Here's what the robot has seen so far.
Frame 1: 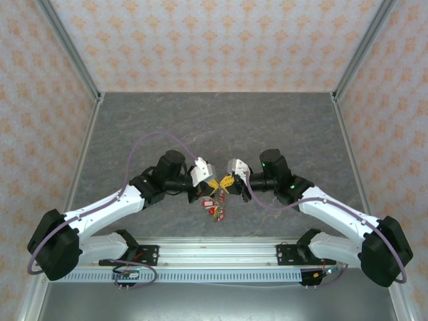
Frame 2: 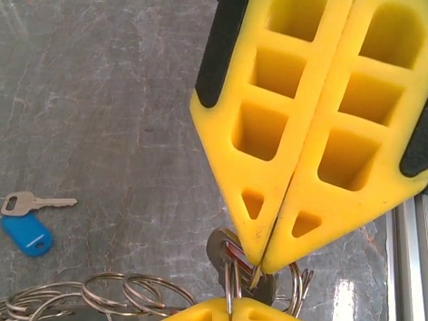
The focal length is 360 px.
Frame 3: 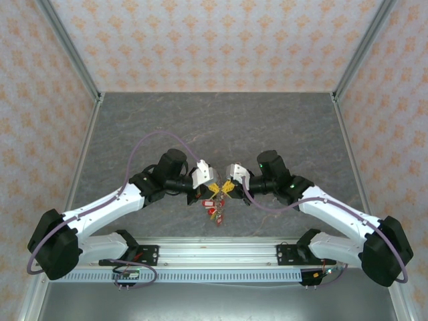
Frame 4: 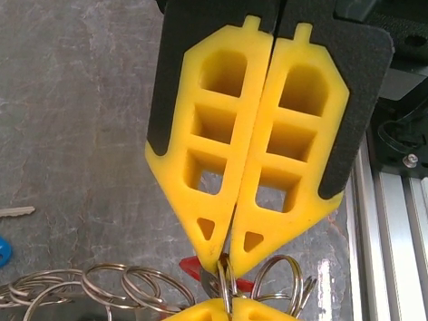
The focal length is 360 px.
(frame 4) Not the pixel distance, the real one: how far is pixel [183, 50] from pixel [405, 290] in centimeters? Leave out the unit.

27.2

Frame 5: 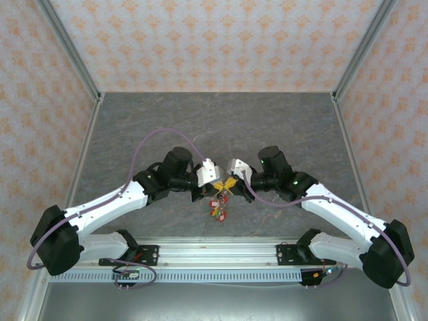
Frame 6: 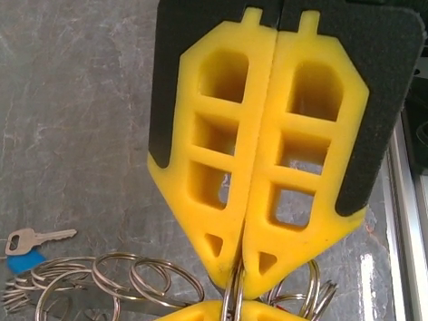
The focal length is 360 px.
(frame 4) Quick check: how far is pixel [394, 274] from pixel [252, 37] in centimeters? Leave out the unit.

26.2

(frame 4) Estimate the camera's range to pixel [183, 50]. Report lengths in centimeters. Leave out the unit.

8.9

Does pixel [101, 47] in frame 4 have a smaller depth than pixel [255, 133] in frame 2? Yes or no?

No

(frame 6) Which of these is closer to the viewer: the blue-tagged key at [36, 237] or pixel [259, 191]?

pixel [259, 191]

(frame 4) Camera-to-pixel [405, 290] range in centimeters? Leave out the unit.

26.8

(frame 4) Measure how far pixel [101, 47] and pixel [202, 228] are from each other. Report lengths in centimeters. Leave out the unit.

36.8

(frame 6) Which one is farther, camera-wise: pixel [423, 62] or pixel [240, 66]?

pixel [423, 62]

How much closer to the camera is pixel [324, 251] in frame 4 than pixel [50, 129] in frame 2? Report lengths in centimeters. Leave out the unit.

5.0

